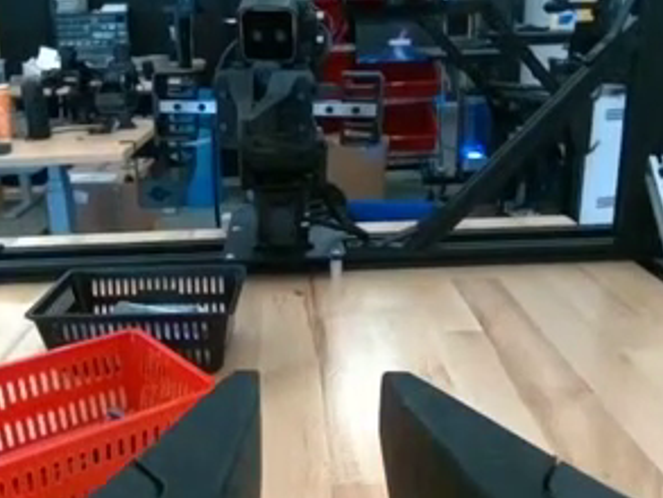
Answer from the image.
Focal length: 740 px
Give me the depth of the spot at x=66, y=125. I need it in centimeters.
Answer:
259
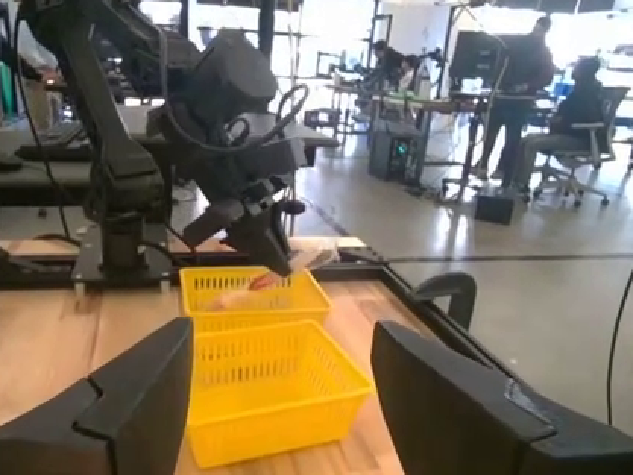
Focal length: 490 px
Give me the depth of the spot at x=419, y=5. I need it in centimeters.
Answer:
449
